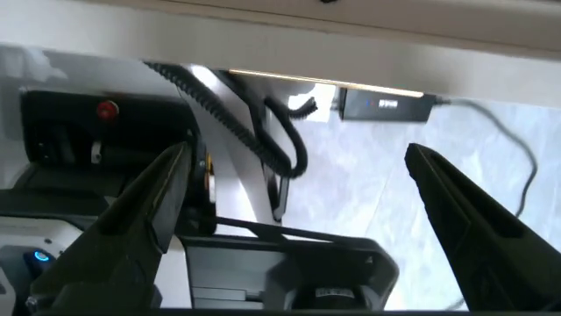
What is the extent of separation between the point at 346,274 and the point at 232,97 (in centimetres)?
28.0

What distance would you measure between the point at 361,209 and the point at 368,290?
0.611 meters

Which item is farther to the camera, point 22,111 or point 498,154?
point 498,154

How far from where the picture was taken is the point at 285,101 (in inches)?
26.61

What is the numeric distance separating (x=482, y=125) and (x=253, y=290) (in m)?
0.707

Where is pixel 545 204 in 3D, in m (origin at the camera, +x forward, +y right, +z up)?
(0.863, 0.813, -0.142)

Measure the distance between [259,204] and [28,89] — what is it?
0.401 metres

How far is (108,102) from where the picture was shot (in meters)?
0.423

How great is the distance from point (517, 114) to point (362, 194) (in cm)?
43.2

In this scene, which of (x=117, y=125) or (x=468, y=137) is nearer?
(x=117, y=125)

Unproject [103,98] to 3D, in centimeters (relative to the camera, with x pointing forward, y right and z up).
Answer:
(42.5, -26.0, 8.9)

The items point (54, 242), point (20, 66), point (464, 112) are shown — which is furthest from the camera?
point (464, 112)

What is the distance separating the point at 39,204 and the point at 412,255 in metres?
1.079

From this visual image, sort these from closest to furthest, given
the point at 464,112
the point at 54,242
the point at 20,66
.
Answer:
1. the point at 54,242
2. the point at 20,66
3. the point at 464,112

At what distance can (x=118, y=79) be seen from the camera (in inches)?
16.24

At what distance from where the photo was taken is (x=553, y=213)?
0.887m

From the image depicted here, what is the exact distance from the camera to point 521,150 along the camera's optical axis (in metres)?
0.756

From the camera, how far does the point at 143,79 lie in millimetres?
413

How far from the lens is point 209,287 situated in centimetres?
31.4

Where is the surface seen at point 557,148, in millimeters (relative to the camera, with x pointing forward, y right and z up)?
(753, 739, 25)

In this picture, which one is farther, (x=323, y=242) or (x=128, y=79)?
(x=128, y=79)

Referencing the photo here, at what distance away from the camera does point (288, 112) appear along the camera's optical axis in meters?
0.694

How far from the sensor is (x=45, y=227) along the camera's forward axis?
279mm
